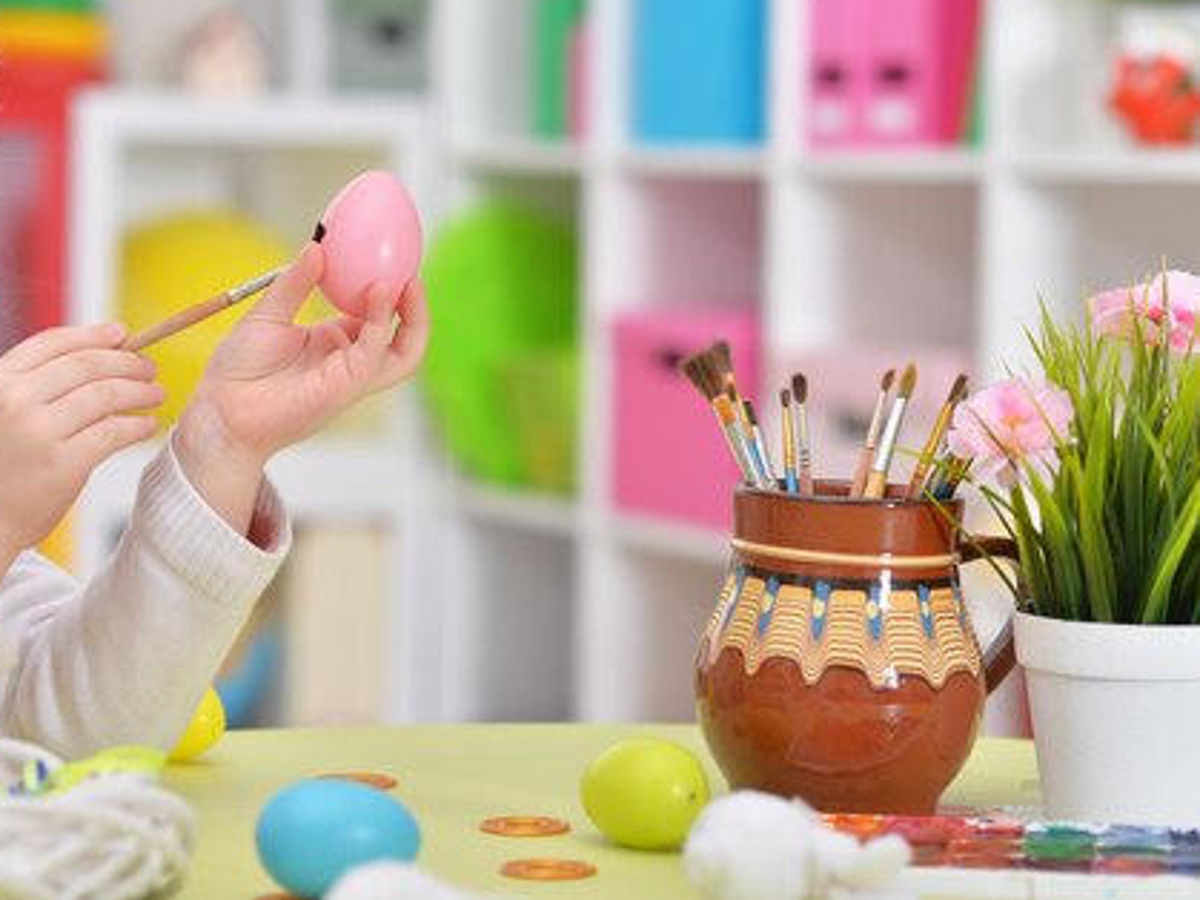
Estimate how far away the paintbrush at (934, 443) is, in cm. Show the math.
Opposite edges: (964, 373), (913, 497)
True span across the line of sight ≈ 5.1 cm
Apparent span = √((964 - 913)² + (497 - 373)²) = 134 px
Focal length ≈ 4100 px
Depth = focal length × true span / apparent span = 4100 × 5.1 / 134 = 156.0 cm
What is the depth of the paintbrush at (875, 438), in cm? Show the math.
Opposite edges: (889, 368), (857, 497)
True span across the line of sight ≈ 5.0 cm
Apparent span = √((889 - 857)² + (497 - 368)²) = 133 px
Depth = focal length × true span / apparent span = 4100 × 5.0 / 133 = 154.1 cm
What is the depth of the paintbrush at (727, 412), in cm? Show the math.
Opposite edges: (688, 355), (755, 484)
True span across the line of sight ≈ 5.7 cm
Apparent span = √((755 - 688)² + (484 - 355)²) = 145 px
Depth = focal length × true span / apparent span = 4100 × 5.7 / 145 = 161.2 cm
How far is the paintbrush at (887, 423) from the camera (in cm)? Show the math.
Opposite edges: (908, 363), (869, 498)
True span across the line of sight ≈ 5.3 cm
Apparent span = √((908 - 869)² + (498 - 363)²) = 141 px
Depth = focal length × true span / apparent span = 4100 × 5.3 / 141 = 154.1 cm
